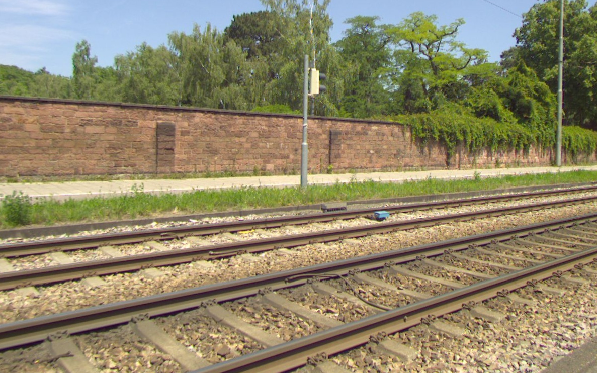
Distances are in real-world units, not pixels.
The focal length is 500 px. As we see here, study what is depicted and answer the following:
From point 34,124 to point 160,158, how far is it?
11.0 feet

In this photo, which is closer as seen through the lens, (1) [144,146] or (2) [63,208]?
(2) [63,208]

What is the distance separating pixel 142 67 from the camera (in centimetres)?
5979

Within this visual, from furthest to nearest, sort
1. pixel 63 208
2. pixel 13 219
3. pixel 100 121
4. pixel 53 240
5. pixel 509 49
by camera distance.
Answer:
pixel 509 49
pixel 100 121
pixel 63 208
pixel 13 219
pixel 53 240

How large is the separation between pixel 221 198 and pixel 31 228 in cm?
347

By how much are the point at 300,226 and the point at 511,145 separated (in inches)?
904

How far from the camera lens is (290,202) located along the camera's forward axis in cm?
1044

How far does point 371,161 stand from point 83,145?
11.4m

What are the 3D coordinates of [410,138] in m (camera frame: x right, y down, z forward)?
(4.99, -2.05, 22.03)

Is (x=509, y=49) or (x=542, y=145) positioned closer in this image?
(x=542, y=145)

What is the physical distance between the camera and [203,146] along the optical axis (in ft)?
50.9

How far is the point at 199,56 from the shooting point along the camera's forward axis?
154ft

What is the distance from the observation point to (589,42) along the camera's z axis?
4618cm

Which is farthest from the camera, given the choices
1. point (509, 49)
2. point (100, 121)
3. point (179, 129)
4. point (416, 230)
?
point (509, 49)

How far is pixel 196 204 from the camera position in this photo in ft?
30.5

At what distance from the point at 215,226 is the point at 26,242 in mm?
2705

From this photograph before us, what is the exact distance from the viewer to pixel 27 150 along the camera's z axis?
12412 mm

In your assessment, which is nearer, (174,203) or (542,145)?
(174,203)

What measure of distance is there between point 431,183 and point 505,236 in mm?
5922

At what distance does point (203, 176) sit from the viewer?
15.6 meters

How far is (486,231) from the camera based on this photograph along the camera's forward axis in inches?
350

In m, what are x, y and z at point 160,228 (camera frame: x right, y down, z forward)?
(-2.16, 0.62, 7.90)

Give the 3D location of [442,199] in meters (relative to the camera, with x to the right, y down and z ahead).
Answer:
(3.90, 0.33, 13.55)
